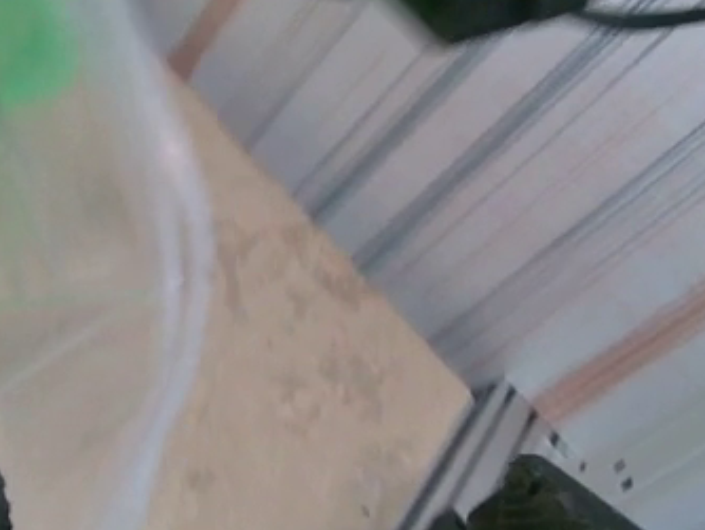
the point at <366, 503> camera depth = 626 mm
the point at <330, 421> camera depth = 654 mm
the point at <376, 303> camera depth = 798 mm
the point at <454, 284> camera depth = 844 mm
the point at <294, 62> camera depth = 831 mm
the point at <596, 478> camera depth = 484 mm
